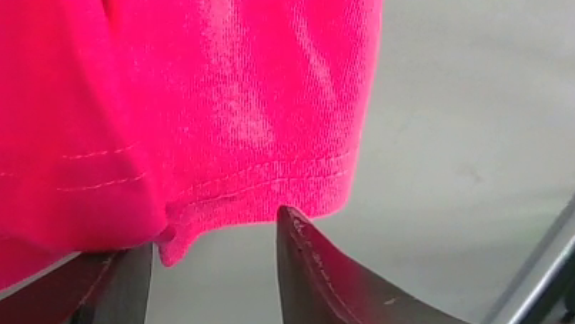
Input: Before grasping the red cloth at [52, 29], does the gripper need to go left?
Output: yep
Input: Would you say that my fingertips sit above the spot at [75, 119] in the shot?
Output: nope
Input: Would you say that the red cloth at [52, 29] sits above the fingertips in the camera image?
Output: yep
